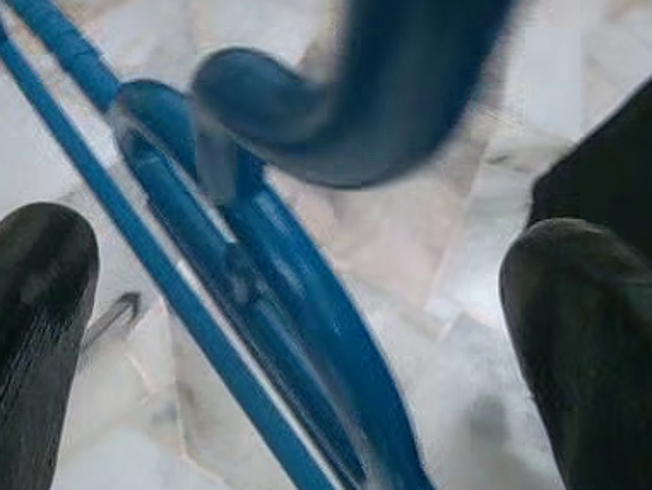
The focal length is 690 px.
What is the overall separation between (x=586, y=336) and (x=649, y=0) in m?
1.23

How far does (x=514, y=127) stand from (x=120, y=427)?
678 millimetres

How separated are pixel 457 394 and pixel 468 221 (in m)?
0.24

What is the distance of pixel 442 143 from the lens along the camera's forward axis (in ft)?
0.21

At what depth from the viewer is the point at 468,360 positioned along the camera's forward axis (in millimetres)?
859

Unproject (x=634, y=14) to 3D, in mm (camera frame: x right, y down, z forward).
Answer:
(486, -366, 1124)

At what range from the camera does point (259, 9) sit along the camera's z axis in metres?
1.09

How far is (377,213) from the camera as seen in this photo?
942mm

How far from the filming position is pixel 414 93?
57 millimetres

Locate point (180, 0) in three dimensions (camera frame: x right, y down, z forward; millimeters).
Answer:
(-239, -401, 1092)

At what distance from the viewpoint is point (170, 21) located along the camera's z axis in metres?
1.07

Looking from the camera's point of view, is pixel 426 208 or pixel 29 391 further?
pixel 426 208

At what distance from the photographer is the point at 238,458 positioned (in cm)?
79.0

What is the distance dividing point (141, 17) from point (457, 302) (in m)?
0.67

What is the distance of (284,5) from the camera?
3.610 ft

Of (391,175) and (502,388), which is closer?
(391,175)

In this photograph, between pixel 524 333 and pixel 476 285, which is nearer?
pixel 524 333

